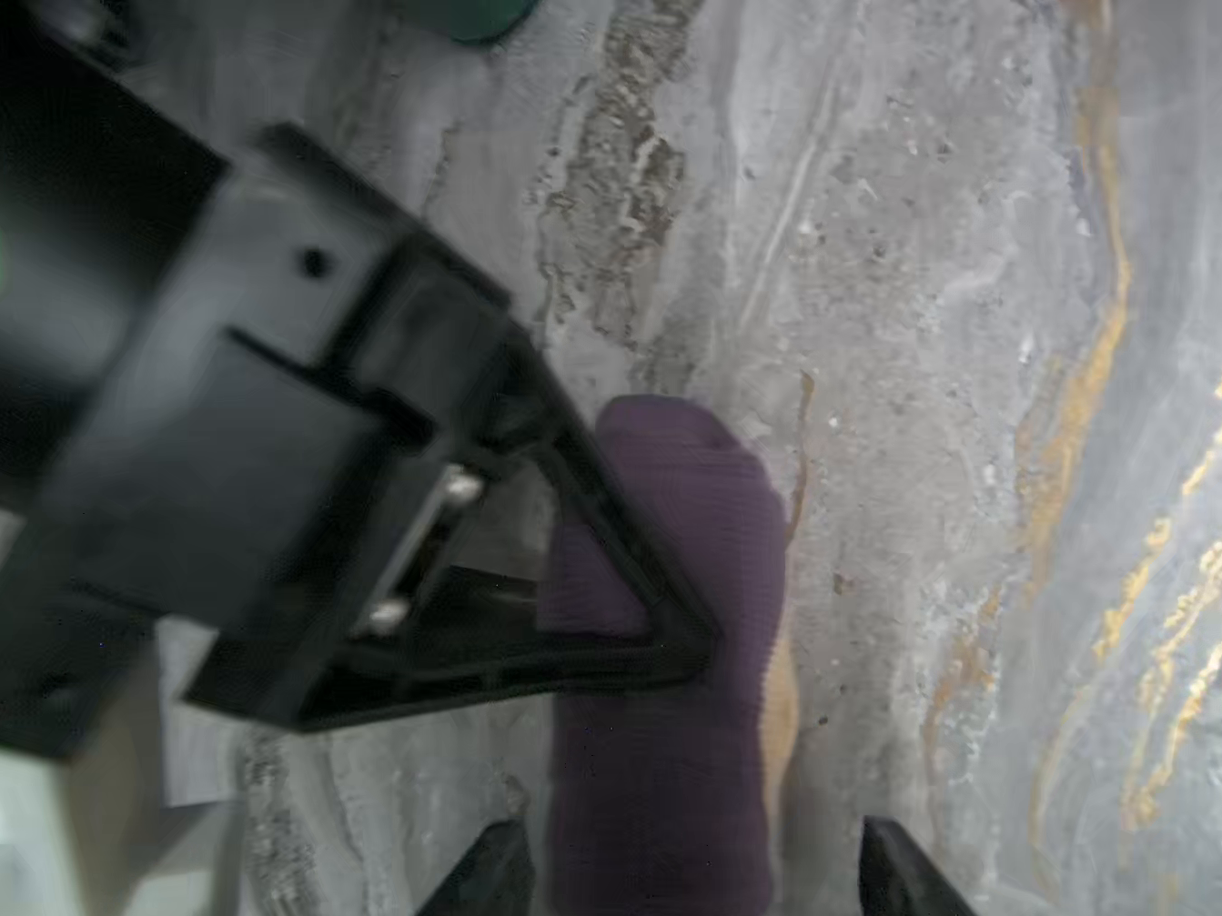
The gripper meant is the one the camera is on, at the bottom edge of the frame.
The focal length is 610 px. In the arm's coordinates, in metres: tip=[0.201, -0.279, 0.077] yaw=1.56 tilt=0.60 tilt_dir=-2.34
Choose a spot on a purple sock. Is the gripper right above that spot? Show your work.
Purple sock: at (669, 756)
Going straight down, the gripper lands at: (814, 711)
Offset right in the picture ~ -0.020 m
Offset up in the picture ~ 0.001 m
Picture right, in the arm's axes = (cos(yaw), sin(yaw)) = (cos(1.56), sin(1.56)) = (0.011, 1.000)
Picture up, in the arm's axes = (-sin(yaw), cos(yaw)) = (-1.000, 0.011)
Move = offset right * picture right + offset up * picture up = -0.020 * (0.011, 1.000) + 0.001 * (-1.000, 0.011) = (-0.001, -0.020) m
Target = tip + move = (0.201, -0.279) + (-0.001, -0.020) = (0.200, -0.299) m
Distance to move = sqrt((-0.001)**2 + (-0.020)**2) = 0.02002 m
Lined up (within 0.02 m)? 0.02002 >= 0.02, so no
